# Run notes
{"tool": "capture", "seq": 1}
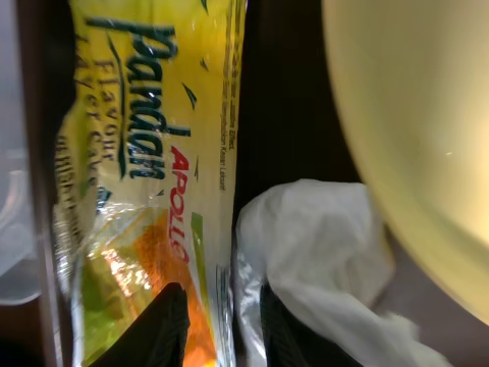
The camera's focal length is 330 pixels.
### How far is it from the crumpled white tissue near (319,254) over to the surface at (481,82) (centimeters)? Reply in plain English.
roughly 5.6 cm

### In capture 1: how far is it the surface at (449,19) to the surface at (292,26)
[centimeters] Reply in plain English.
Around 3.5 cm, point to point.

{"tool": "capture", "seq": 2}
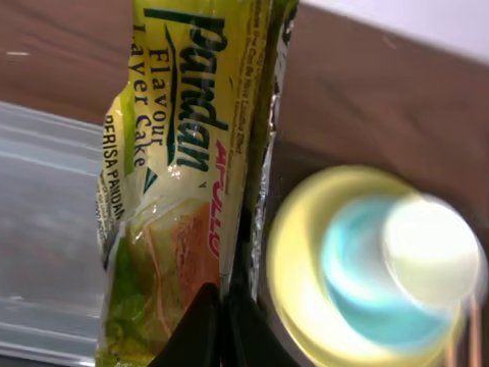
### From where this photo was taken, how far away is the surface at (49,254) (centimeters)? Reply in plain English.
It's about 26.3 cm away.

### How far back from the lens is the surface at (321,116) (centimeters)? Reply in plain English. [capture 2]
The camera is 35.9 cm from the surface at (321,116).

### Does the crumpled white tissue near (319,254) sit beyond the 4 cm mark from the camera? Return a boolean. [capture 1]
True

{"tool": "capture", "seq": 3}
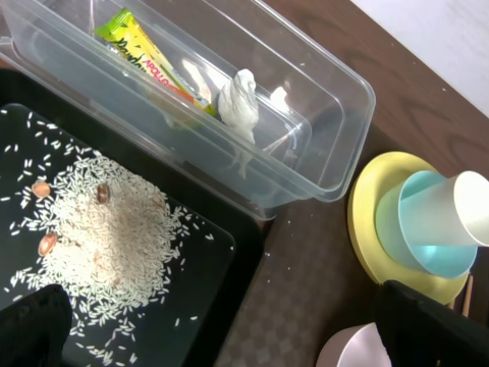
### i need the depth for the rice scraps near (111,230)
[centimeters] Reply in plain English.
Roughly 27.9 cm from the viewpoint.

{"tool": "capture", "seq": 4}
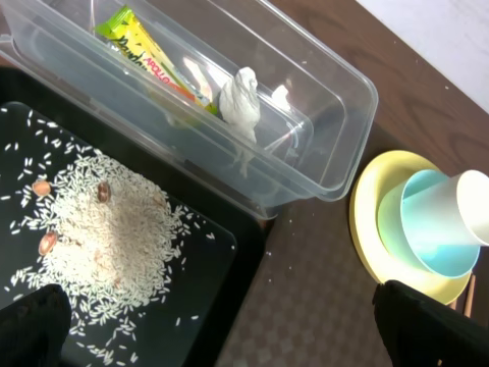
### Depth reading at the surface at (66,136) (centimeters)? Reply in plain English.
Somewhere near 28.1 cm.

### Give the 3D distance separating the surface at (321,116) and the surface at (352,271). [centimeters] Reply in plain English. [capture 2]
Straight line: 16.4 cm.

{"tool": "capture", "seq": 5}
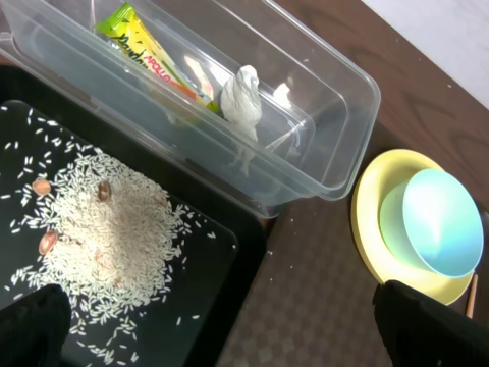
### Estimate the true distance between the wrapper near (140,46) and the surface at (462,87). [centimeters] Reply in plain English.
About 52.6 cm apart.

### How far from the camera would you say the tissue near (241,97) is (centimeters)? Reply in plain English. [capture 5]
33.9 cm.

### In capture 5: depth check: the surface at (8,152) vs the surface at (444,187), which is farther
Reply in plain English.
The surface at (444,187).

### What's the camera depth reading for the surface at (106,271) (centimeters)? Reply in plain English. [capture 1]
Estimated at 9.4 cm.

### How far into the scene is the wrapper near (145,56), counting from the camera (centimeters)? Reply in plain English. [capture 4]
31.5 cm, roughly.

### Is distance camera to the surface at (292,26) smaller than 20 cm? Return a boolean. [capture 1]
True

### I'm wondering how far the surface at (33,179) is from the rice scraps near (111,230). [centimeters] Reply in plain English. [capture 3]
Roughly 7.6 cm.

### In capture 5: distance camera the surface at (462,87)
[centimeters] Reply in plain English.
Estimated at 57.3 cm.

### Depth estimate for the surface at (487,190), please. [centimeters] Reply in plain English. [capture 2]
Its depth is about 37.9 cm.

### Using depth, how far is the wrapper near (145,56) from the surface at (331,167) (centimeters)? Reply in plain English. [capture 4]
Roughly 20.4 cm in a straight line.

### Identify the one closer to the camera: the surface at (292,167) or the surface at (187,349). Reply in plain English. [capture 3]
Looks like the surface at (187,349).

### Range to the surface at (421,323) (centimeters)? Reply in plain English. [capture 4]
It's 7.9 cm away.

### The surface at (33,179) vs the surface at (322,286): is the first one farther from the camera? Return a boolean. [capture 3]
False

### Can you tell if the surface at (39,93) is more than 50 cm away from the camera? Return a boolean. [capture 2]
False

